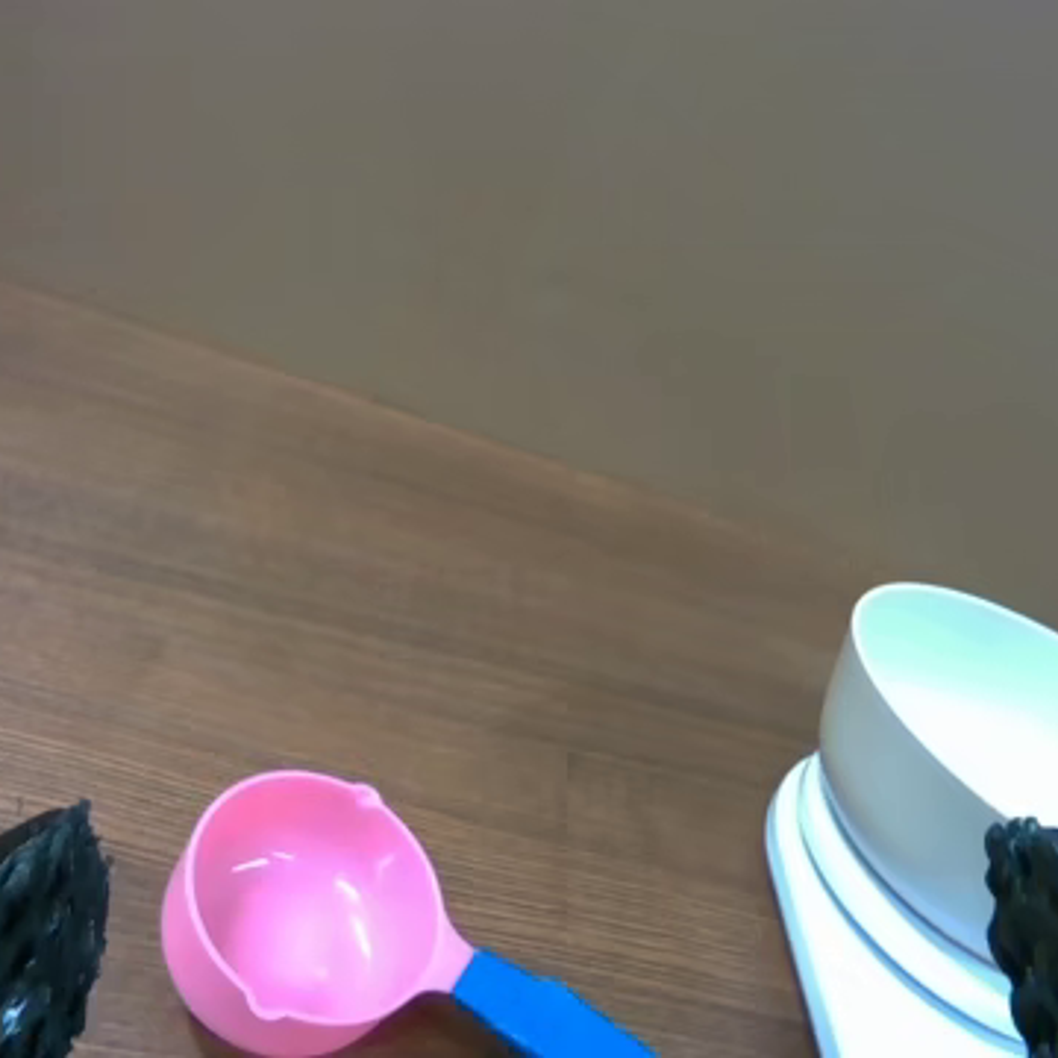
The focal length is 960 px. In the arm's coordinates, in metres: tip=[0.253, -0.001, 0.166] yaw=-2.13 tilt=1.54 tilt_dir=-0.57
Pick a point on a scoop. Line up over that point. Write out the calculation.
Scoop: at (310, 936)
Spot straight below the gripper: below the picture
Offset right in the picture ~ -0.016 m
Offset up in the picture ~ 0.118 m
Picture right, in the arm's axes = (cos(yaw), sin(yaw)) = (cos(-2.13), sin(-2.13)) = (-0.531, -0.848)
Picture up, in the arm's axes = (-sin(yaw), cos(yaw)) = (0.848, -0.531)
Move = offset right * picture right + offset up * picture up = -0.016 * (-0.531, -0.848) + 0.118 * (0.848, -0.531) = (0.109, -0.049) m
New position = tip + move = (0.253, -0.001) + (0.109, -0.049) = (0.362, -0.050) m
Distance to move = sqrt(0.109**2 + (-0.049)**2) = 0.120 m
Lined up before the move (within 0.02 m)? 0.120 >= 0.02, so no
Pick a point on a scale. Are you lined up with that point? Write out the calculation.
Scale: at (877, 1015)
Spot straight below the gripper: below the picture
Offset right in the picture ~ 0.163 m
Offset up in the picture ~ 0.127 m
Picture right, in the arm's axes = (cos(yaw), sin(yaw)) = (cos(-2.13), sin(-2.13)) = (-0.531, -0.848)
Picture up, in the arm's axes = (-sin(yaw), cos(yaw)) = (0.848, -0.531)
Move = offset right * picture right + offset up * picture up = 0.163 * (-0.531, -0.848) + 0.127 * (0.848, -0.531) = (0.021, -0.206) m
New position = tip + move = (0.253, -0.001) + (0.021, -0.206) = (0.274, -0.207) m
Distance to move = sqrt(0.021**2 + (-0.206)**2) = 0.207 m
Lined up (within 0.02 m)? 0.207 >= 0.02, so no
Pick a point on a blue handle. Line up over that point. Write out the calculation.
Blue handle: at (524, 1003)
Spot straight below the gripper: below the picture
Offset right in the picture ~ 0.045 m
Offset up in the picture ~ 0.101 m
Picture right, in the arm's axes = (cos(yaw), sin(yaw)) = (cos(-2.13), sin(-2.13)) = (-0.531, -0.848)
Picture up, in the arm's axes = (-sin(yaw), cos(yaw)) = (0.848, -0.531)
Move = offset right * picture right + offset up * picture up = 0.045 * (-0.531, -0.848) + 0.101 * (0.848, -0.531) = (0.062, -0.092) m
New position = tip + move = (0.253, -0.001) + (0.062, -0.092) = (0.315, -0.093) m
Distance to move = sqrt(0.062**2 + (-0.092)**2) = 0.111 m
Lined up before the move (within 0.02 m)? 0.111 >= 0.02, so no
